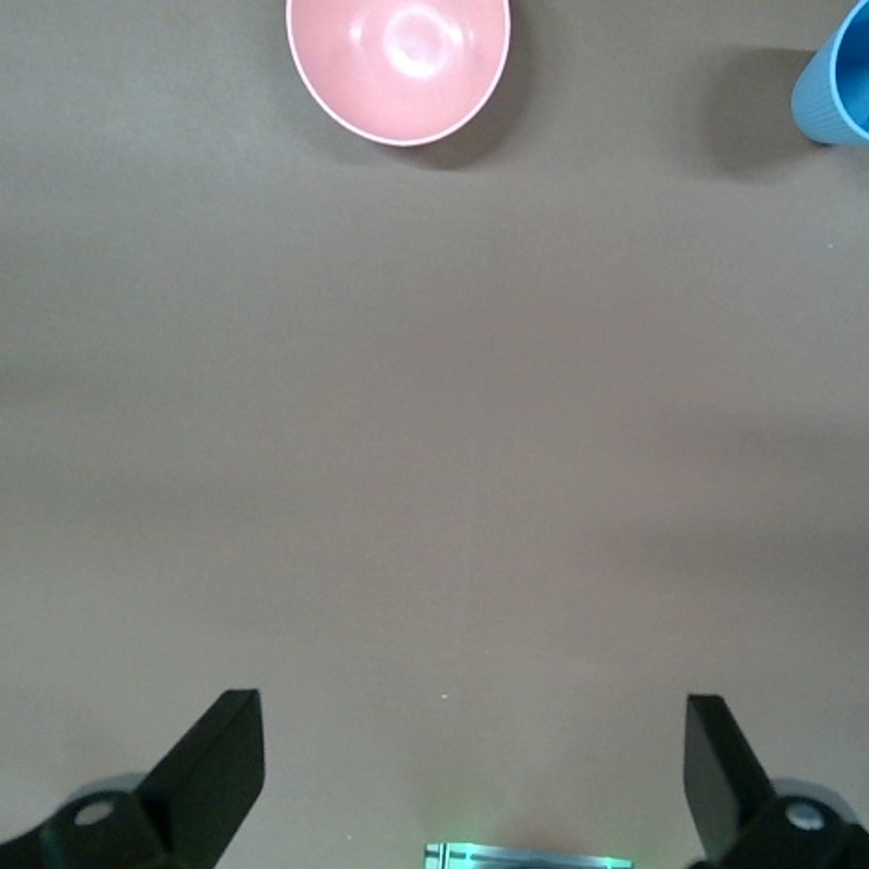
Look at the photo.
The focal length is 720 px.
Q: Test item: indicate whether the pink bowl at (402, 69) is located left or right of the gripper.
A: left
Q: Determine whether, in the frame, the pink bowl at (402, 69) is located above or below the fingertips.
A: above
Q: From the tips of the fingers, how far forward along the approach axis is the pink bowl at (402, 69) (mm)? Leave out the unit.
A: 343
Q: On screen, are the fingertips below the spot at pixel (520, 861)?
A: no
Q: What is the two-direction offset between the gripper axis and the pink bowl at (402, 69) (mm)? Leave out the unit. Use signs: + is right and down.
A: -70, -273
